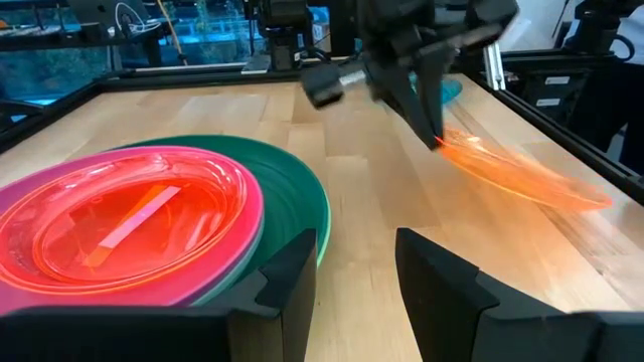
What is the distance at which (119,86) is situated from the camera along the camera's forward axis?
2.082 feet

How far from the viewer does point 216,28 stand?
9.683ft

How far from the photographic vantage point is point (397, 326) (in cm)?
20.6

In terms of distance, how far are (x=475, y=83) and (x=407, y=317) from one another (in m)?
0.508

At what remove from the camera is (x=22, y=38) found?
61.32 inches

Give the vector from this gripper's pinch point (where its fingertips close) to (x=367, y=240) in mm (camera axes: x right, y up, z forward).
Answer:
(25, -27, 159)

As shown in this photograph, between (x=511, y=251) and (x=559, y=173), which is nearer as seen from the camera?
(x=511, y=251)

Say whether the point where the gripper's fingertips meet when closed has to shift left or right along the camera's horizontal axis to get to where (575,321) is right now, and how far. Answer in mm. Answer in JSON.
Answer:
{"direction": "right", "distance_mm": 20}

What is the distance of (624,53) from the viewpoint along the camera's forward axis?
0.608 meters

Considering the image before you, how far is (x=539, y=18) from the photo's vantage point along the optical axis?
231.4cm

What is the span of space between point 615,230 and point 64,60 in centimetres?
372.0

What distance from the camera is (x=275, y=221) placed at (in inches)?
10.53

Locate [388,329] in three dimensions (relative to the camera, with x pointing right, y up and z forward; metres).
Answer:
(0.040, -0.091, 0.204)

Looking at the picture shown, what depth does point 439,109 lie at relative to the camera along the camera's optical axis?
0.905ft

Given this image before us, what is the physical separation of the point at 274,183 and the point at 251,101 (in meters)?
0.307

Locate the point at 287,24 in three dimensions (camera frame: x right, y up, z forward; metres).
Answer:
(-0.067, 0.285, 0.577)

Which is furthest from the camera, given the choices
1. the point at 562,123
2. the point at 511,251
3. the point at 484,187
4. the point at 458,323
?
the point at 562,123

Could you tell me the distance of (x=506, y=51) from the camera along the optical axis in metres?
0.636

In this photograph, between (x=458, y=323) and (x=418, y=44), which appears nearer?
(x=458, y=323)

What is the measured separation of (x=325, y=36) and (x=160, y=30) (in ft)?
4.822

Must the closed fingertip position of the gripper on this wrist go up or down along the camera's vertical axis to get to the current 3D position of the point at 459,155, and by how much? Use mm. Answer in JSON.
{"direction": "up", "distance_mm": 43}

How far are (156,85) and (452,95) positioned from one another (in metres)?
0.550

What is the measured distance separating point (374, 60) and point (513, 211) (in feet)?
0.600

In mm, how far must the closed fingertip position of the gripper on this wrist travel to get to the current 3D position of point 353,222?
180

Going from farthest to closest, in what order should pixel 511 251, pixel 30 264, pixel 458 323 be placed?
pixel 511 251
pixel 30 264
pixel 458 323

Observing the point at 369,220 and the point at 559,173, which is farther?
the point at 559,173

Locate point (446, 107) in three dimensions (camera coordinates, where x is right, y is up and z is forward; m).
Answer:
(0.187, 0.119, 0.499)
